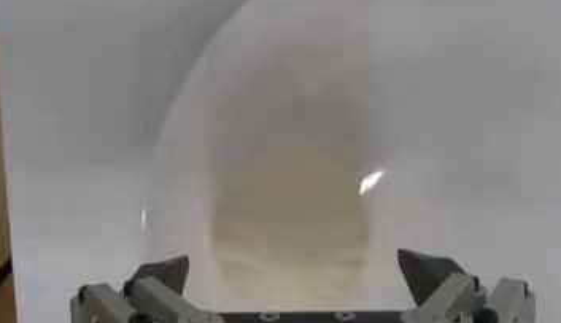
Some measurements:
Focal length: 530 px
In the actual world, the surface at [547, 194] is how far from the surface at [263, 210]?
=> 14.7 centimetres.
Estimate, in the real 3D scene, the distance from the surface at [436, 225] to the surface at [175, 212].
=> 13.5 centimetres.
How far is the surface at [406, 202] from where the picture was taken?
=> 27.5 centimetres.
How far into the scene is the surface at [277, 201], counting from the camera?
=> 27.0 centimetres.
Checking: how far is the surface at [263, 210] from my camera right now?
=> 27.1 centimetres.
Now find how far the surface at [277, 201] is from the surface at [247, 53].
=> 7.7 centimetres.
